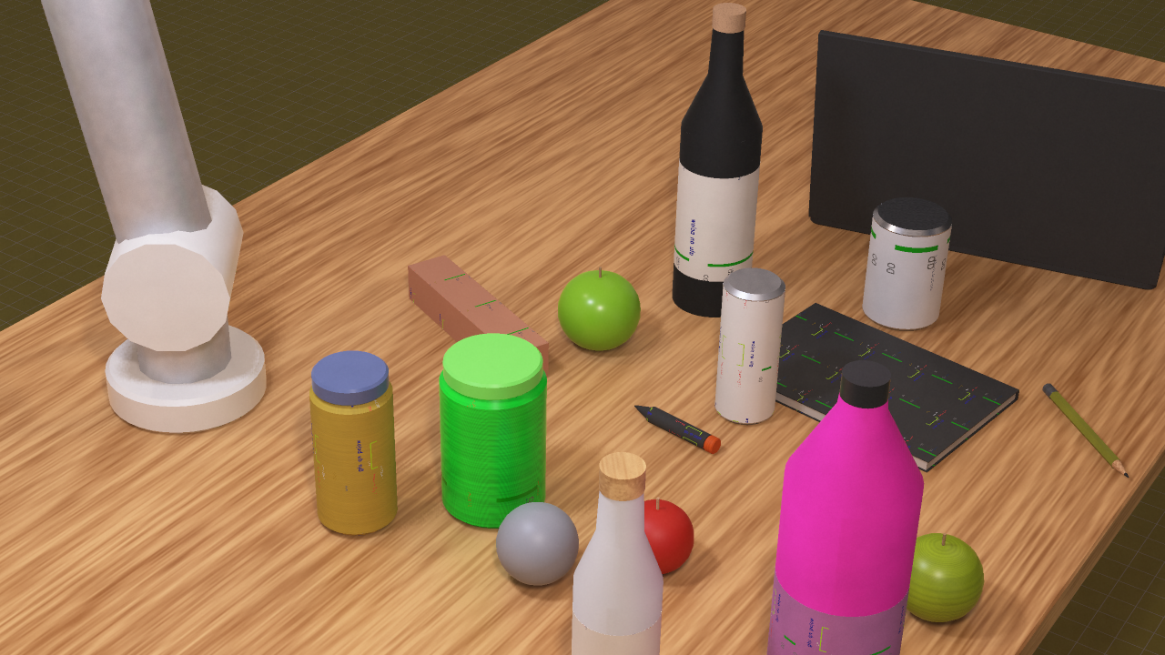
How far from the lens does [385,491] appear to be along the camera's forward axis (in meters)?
1.469

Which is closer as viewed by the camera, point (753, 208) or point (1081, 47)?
point (753, 208)

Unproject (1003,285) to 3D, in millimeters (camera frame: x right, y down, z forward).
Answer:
(421, -42, 1848)

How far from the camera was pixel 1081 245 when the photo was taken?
1.841 metres

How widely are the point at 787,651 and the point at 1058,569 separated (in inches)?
13.80

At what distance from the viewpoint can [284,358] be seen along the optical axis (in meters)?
1.705

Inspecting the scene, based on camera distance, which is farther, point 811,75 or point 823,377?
point 811,75

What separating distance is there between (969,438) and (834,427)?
513mm

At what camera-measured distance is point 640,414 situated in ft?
5.379

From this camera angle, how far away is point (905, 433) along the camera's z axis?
63.10 inches

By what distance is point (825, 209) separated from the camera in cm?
193.2

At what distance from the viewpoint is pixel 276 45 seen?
3933 mm

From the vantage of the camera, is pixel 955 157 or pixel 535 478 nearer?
pixel 535 478

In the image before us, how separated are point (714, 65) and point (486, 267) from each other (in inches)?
13.15

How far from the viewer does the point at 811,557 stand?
116.2cm

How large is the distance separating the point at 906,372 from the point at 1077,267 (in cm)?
28.5

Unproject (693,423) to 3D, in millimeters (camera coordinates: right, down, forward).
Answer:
(98, 85, 1629)

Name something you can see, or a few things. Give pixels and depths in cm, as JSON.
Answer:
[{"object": "ball", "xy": [537, 543], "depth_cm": 139.7}, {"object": "bottle", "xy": [618, 569], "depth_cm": 119.7}]
